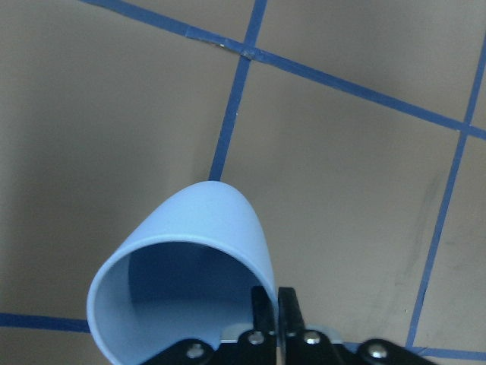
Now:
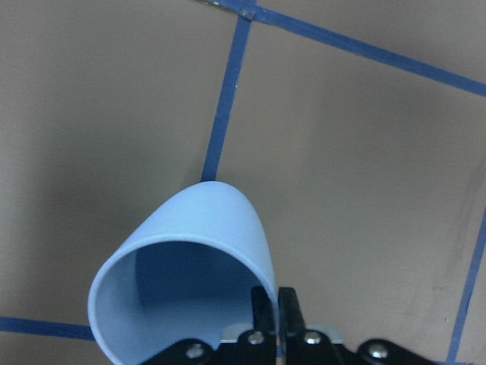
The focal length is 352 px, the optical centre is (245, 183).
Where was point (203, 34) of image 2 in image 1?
[210, 70]
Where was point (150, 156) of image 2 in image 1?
[163, 172]
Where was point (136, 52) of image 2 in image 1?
[153, 84]
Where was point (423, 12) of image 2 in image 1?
[389, 55]
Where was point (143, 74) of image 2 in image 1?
[159, 103]
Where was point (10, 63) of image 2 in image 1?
[43, 91]
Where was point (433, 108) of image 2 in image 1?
[396, 134]
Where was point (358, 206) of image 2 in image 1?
[335, 215]
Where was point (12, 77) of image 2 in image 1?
[45, 103]
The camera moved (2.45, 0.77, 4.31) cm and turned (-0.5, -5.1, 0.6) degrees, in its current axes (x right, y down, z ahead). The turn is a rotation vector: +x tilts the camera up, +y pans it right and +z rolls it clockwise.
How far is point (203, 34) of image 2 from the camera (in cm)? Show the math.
Same point in image 1: (210, 70)
Lens distortion: small
Corrected for the turn = (210, 70) rotated by (0.5, 5.1, -0.6) degrees = (240, 67)
Disparity in x = 240 − 203 = 37 px
Pixels from centre = 240 − 245 = -5 px
Depth = (focal length × move right − pixels from centre × move ahead) / disparity = (352 × 2.45 − (-5) × 4.31) / 37 = (862.4 − (-21.55)) / 37 = 883.95 / 37 = 23.9 cm
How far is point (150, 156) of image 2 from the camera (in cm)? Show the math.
Same point in image 1: (163, 172)
Lens distortion: small
Corrected for the turn = (163, 172) rotated by (0.5, 5.1, -0.6) degrees = (195, 170)
Disparity in x = 195 − 150 = 45 px
Pixels from centre = 195 − 245 = -50 px
Depth = (focal length × move right − pixels from centre × move ahead) / disparity = (352 × 2.45 − (-50) × 4.31) / 45 = (862.4 − (-215.5)) / 45 = 1077.9 / 45 = 24.0 cm
